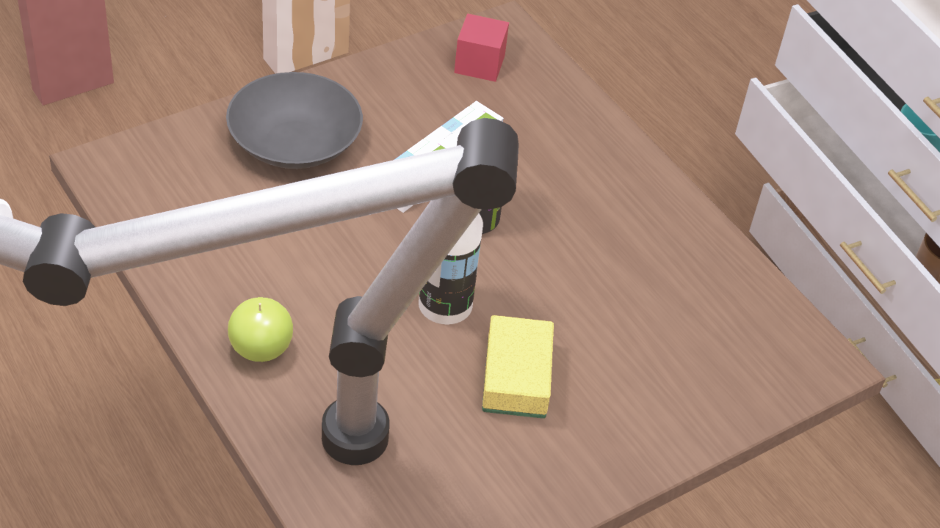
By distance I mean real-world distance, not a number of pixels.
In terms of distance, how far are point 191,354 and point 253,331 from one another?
0.09 m

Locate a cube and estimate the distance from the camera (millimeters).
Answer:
(481, 47), 2016 millimeters

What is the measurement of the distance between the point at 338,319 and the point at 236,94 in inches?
20.43

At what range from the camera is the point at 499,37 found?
79.75 inches

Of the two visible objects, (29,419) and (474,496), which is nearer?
(474,496)

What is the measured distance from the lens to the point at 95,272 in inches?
51.88

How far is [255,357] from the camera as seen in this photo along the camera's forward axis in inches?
65.86

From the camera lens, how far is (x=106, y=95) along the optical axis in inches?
128.81

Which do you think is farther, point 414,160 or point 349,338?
point 349,338

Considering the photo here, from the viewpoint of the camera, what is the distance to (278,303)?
1688mm

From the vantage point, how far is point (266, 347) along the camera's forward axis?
1.66 metres

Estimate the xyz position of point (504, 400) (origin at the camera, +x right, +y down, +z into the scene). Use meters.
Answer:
(0.036, 0.146, 1.663)

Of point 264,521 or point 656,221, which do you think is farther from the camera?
point 264,521

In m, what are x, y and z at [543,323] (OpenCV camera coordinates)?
(0.081, 0.065, 1.723)

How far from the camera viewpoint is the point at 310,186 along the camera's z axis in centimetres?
131.8

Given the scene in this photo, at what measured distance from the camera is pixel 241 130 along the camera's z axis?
1920mm

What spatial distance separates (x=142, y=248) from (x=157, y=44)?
2176mm

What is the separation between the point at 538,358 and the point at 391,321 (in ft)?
0.88
